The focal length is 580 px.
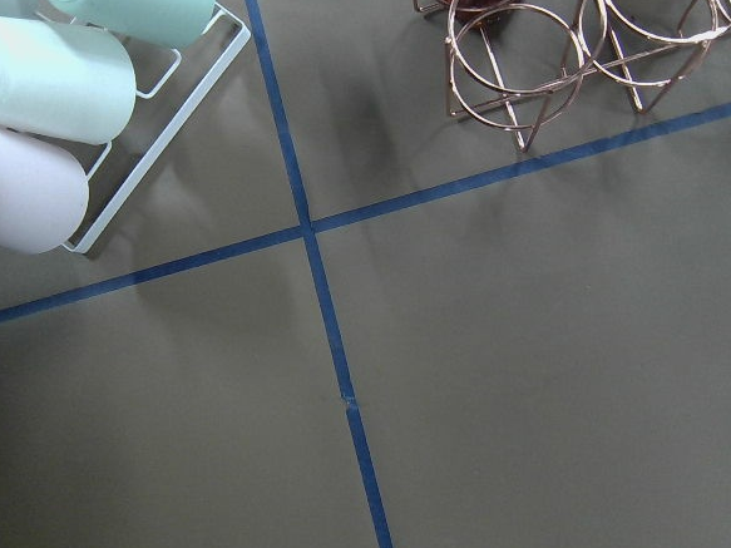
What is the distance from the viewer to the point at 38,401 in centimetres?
47.0

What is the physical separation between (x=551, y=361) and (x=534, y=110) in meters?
0.185

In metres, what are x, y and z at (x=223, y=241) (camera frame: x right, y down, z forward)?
(-0.111, -0.026, 0.459)

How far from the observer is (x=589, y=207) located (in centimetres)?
42.1

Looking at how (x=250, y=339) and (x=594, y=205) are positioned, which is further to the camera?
(x=250, y=339)

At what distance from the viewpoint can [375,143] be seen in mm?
448

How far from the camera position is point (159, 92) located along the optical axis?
477 mm

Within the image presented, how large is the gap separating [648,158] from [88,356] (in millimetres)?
453

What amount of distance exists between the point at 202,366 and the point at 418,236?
0.194 m

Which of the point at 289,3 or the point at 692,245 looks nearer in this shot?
the point at 692,245

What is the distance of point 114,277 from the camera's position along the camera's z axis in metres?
0.470

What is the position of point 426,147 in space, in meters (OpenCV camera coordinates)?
(0.047, -0.096, 0.442)

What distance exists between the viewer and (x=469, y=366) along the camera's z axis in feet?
1.388

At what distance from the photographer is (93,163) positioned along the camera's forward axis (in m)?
0.477

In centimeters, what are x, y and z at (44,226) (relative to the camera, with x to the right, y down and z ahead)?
(-20.0, -3.0, 36.5)

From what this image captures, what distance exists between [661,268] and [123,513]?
439mm

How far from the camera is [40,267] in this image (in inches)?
18.91

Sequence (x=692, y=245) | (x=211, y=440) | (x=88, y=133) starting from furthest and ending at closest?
(x=211, y=440), (x=692, y=245), (x=88, y=133)

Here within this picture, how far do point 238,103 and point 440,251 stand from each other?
0.201 m

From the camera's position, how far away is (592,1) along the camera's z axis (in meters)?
0.433

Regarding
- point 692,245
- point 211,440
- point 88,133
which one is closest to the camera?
point 88,133

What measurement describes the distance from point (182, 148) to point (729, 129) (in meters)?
0.411

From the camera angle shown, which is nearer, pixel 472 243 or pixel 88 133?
pixel 88 133
